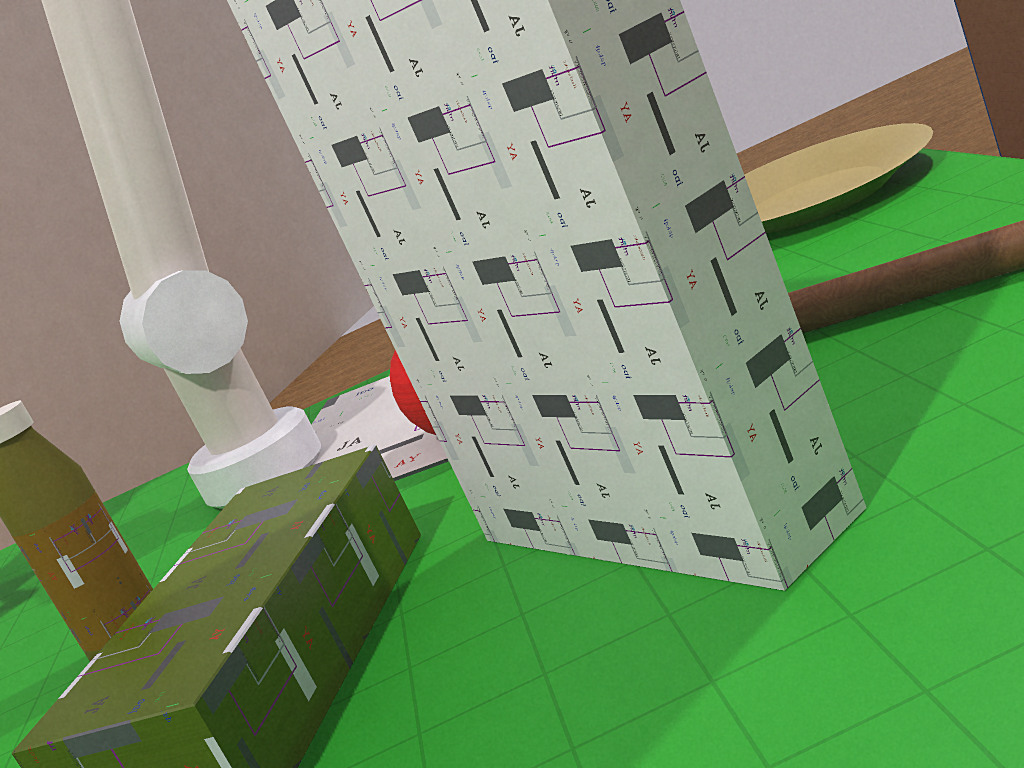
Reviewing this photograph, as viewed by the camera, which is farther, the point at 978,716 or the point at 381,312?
the point at 381,312

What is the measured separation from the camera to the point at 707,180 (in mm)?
422

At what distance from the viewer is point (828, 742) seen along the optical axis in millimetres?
361

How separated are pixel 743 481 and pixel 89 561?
0.376m

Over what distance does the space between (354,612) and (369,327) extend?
477.4cm

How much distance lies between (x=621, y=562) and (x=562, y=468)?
0.162 ft

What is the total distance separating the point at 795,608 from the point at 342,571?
0.724ft

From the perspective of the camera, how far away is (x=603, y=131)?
39.3 cm

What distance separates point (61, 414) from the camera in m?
3.750

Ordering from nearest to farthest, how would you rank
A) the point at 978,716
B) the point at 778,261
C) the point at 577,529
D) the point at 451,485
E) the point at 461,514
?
the point at 978,716 < the point at 577,529 < the point at 461,514 < the point at 451,485 < the point at 778,261

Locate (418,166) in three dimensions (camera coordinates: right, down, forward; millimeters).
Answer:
(-38, -88, 477)

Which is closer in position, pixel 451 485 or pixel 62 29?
pixel 451 485

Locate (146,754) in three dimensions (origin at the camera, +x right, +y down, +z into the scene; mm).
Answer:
(-138, 140, 443)

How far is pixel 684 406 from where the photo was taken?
0.433 metres

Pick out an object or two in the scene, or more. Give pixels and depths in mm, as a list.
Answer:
- bottle (66, 533): 626 mm

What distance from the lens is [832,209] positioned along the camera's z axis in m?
0.874

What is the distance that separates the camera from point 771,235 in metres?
0.900

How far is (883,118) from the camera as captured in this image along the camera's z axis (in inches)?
190.46
